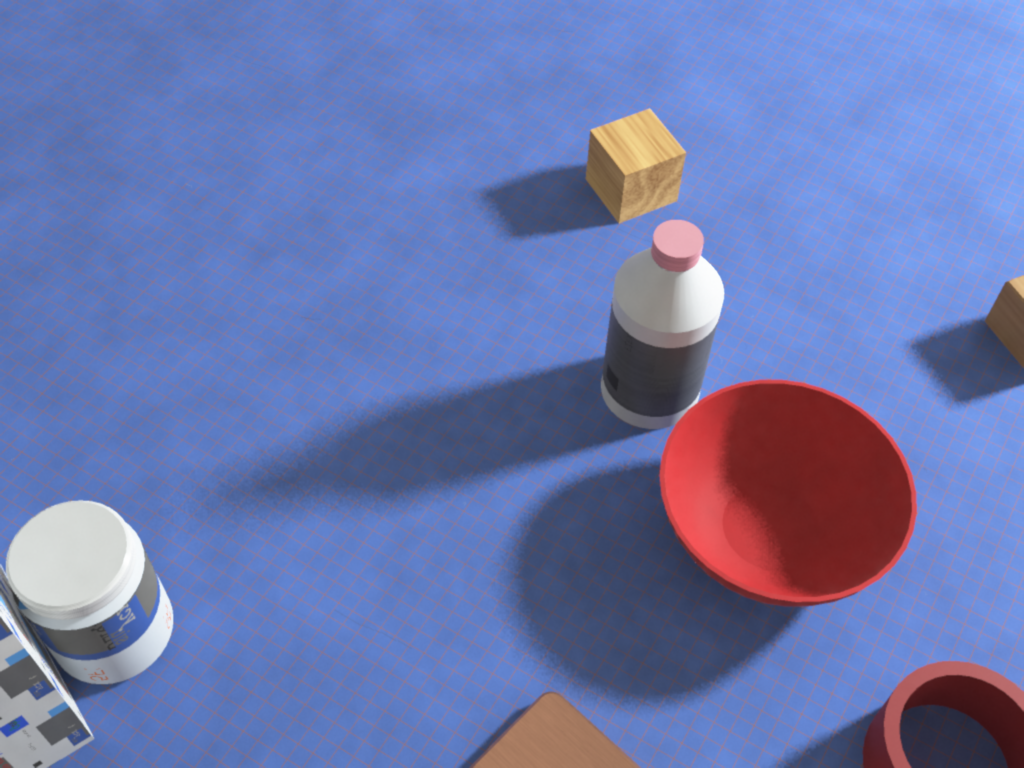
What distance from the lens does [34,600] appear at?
2.185ft

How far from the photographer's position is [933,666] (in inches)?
28.09

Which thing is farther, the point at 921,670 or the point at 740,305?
the point at 740,305

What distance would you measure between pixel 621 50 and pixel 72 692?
2.216ft

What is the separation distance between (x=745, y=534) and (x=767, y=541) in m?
0.01

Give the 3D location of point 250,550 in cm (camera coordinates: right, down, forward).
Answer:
(-16.7, 10.6, 80.1)

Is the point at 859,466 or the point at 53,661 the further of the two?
the point at 859,466

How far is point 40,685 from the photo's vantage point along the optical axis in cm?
65.3

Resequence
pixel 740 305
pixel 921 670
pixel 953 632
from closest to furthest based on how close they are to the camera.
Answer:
pixel 921 670 < pixel 953 632 < pixel 740 305

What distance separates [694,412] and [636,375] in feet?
0.15

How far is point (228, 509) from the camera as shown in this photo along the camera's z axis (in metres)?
0.82

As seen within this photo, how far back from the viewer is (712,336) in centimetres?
80.0

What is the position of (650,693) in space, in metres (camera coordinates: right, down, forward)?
(0.083, 0.185, 0.752)

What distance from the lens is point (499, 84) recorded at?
1.05 meters

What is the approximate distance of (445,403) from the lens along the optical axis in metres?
0.87

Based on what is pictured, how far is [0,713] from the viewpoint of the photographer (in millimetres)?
648

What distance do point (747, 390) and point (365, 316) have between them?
0.28 metres
